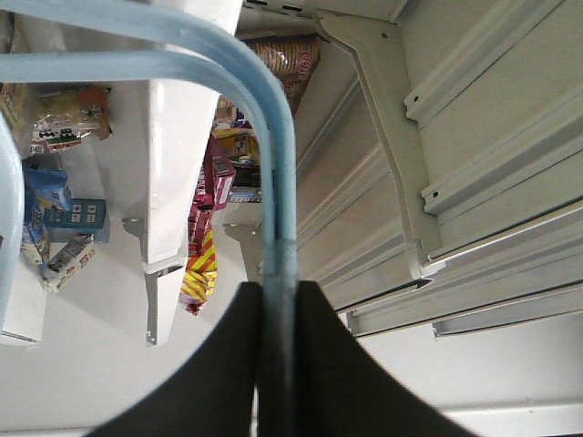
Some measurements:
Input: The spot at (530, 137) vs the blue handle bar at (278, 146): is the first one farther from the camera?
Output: yep
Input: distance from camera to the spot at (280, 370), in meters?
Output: That's 0.094 m.
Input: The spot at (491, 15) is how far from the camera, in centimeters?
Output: I'd estimate 39.8 cm.
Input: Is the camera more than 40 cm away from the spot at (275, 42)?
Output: yep
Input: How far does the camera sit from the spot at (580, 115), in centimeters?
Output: Somewhere near 31.7 cm.
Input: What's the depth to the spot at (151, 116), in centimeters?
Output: Roughly 21.9 cm from the viewpoint.
